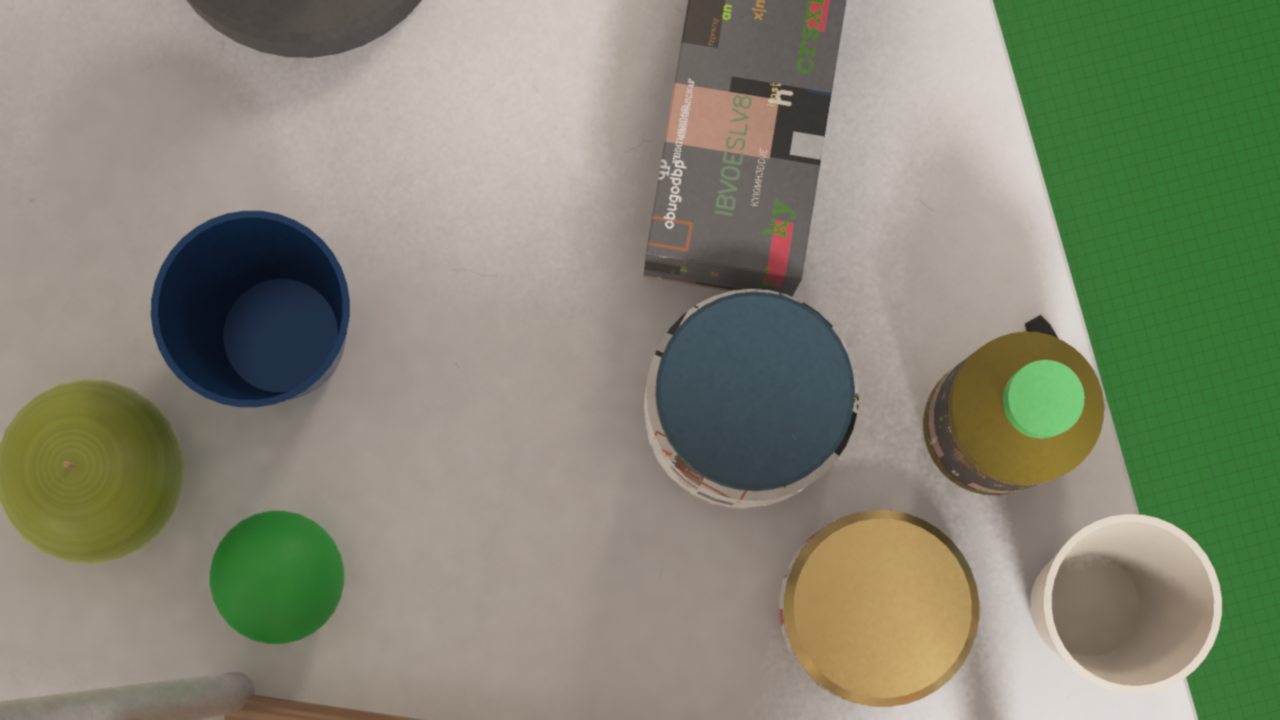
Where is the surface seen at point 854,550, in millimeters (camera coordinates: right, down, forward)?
(93, 82, 1037)

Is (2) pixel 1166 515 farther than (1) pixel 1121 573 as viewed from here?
Yes

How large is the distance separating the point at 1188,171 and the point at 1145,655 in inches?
29.70

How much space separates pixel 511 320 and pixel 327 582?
0.148 metres

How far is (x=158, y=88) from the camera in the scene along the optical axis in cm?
109.1

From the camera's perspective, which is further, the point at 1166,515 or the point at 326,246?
the point at 1166,515

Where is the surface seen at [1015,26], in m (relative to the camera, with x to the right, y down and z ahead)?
(0.269, -0.239, 1.722)

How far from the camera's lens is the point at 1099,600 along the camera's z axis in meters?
1.067

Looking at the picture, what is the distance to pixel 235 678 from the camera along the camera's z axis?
102.6cm

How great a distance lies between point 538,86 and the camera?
43.03 inches

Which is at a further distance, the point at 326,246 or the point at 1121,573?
the point at 1121,573

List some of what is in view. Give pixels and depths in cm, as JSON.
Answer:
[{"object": "can", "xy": [879, 608], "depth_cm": 103.4}, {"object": "jar", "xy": [750, 398], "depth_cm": 98.0}]

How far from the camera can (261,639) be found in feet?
3.366

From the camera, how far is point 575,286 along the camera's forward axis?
1.083 metres

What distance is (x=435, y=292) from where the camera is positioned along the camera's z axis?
108.2cm

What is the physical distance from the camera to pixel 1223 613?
5.505 feet

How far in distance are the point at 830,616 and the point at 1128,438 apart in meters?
0.709

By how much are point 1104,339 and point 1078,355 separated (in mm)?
727
